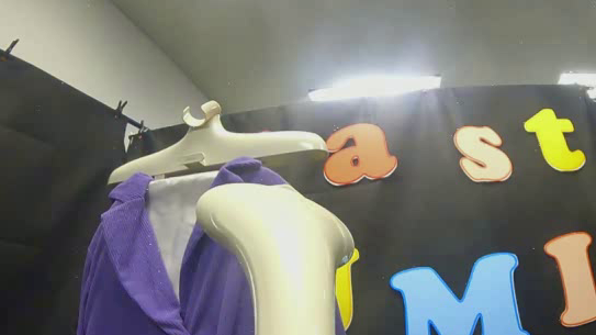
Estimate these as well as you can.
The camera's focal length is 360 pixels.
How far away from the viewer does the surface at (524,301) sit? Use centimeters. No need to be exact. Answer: Approximately 74 cm.
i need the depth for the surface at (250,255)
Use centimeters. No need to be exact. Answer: That's 14 cm.
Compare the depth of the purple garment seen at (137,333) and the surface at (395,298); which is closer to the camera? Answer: The purple garment seen at (137,333) is nearer the lens.
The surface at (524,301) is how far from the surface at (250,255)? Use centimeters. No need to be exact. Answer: It's about 91 cm.
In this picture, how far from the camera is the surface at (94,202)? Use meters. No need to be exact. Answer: The camera is 1.13 m from the surface at (94,202).
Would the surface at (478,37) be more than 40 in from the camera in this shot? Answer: Yes.
